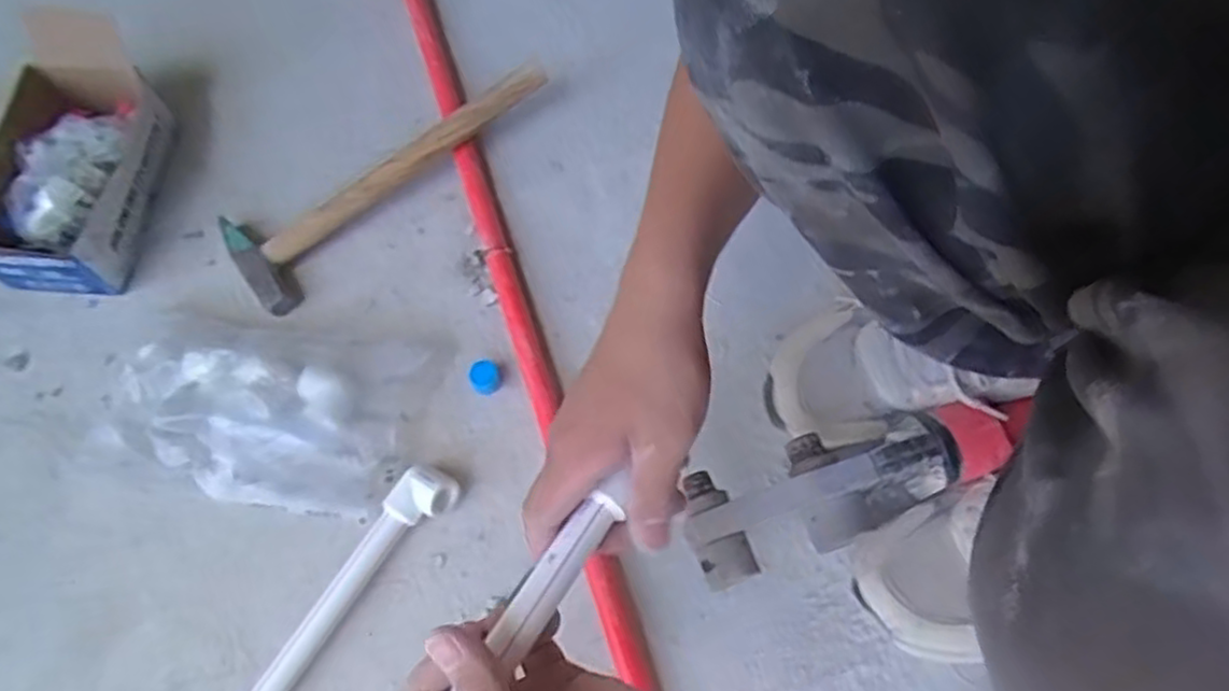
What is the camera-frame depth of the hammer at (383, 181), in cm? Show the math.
Edge pixels: (222, 239), (547, 78)
Real size across the line of sight ≈ 31.2 cm
Size in the image = sqrt((547 - 222)^2 + (239 - 78)^2) = 363 px
Focal length ≈ 770 px
Depth = focal length * real size / size in the image = 770 * 31.2 / 363 = 66.2 cm
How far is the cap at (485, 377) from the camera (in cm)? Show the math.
Edge pixels: (486, 358), (486, 395)
Real size across the line of sight ≈ 2.9 cm
Size in the image = 395 - 358 = 37 px
Depth = focal length * real size / size in the image = 770 * 2.9 / 37 = 60.4 cm
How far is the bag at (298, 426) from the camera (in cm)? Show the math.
Edge pixels: (107, 394), (407, 433)
Real size across the line of sight ≈ 23.0 cm
Size in the image = sqrt((407 - 107)^2 + (433 - 394)^2) = 303 px
Depth = focal length * real size / size in the image = 770 * 23.0 / 303 = 58.4 cm
